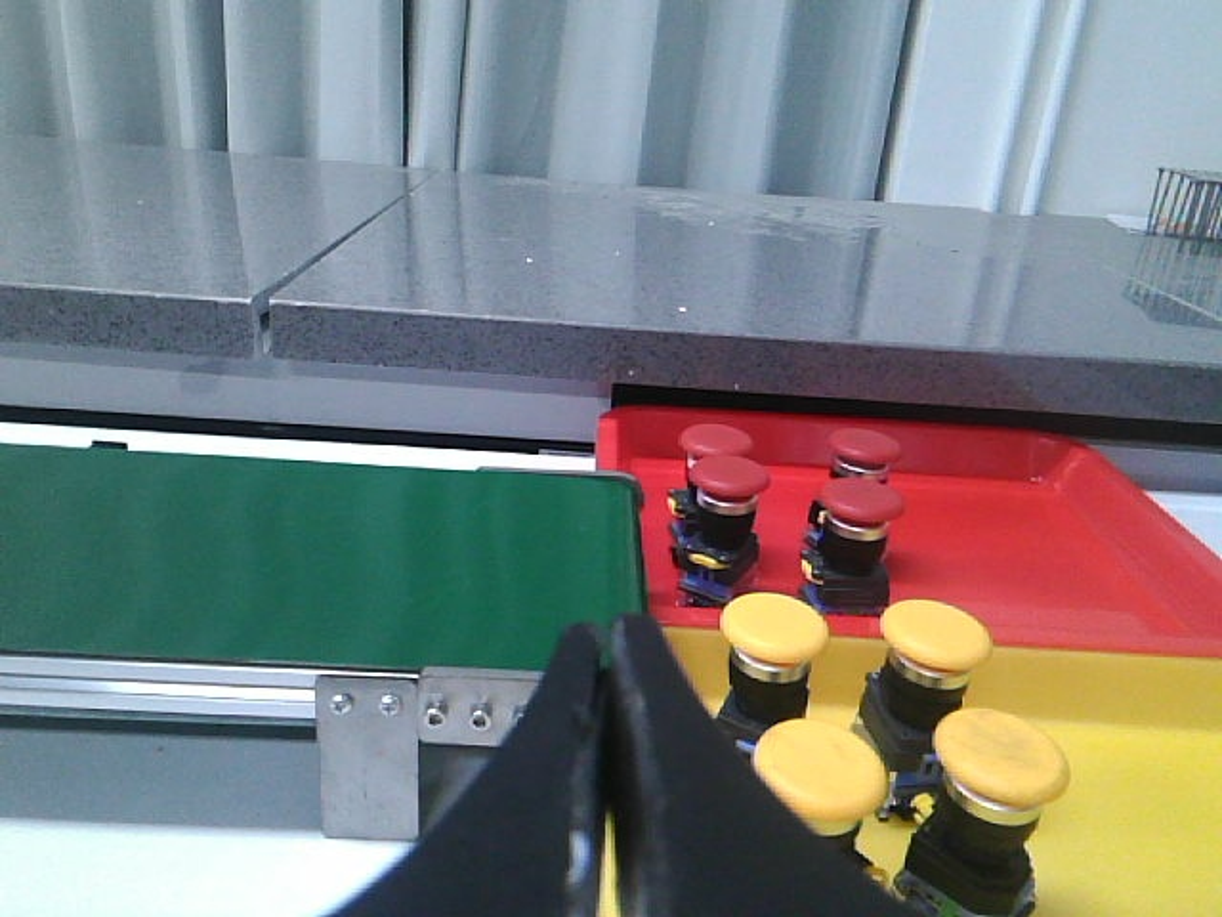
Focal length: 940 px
What's the minimum gripper opening that fits around the yellow button @ column 774, row 629? I need it in m. Tell me briefly.

I'd put it at 0.037 meters.

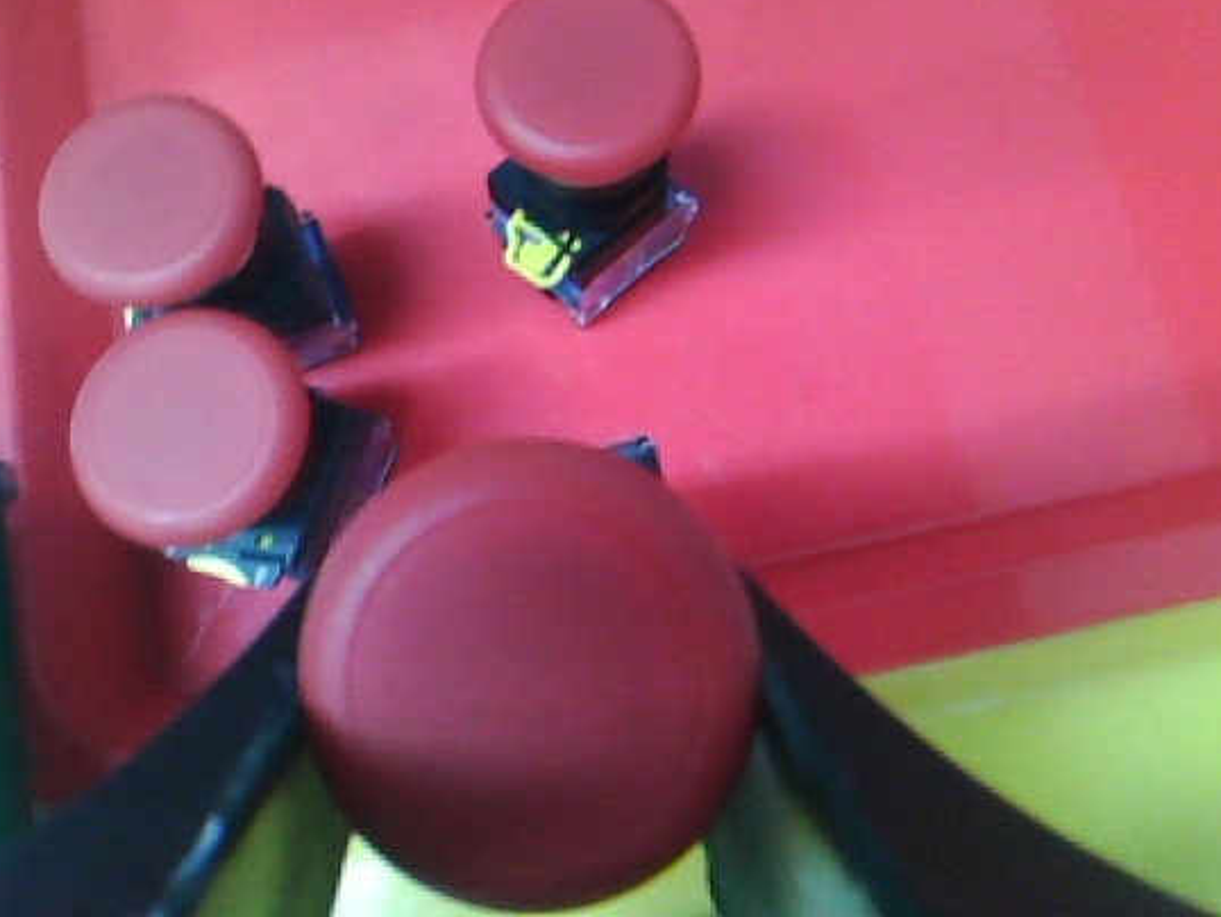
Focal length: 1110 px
What's the minimum gripper opening that fits around the red button @ column 155, row 184? I need it in m. Tell me briefly.

I'd put it at 0.038 meters.

